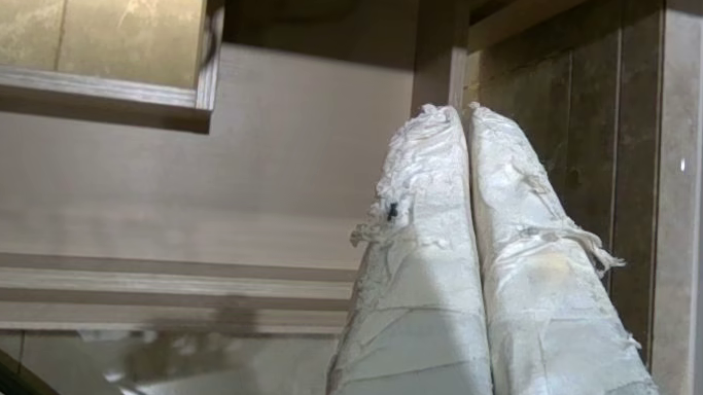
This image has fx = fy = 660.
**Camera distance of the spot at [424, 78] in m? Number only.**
0.775

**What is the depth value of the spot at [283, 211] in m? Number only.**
0.755

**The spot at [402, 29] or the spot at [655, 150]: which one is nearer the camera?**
spot at [655, 150]

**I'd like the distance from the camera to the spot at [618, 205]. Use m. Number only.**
0.613

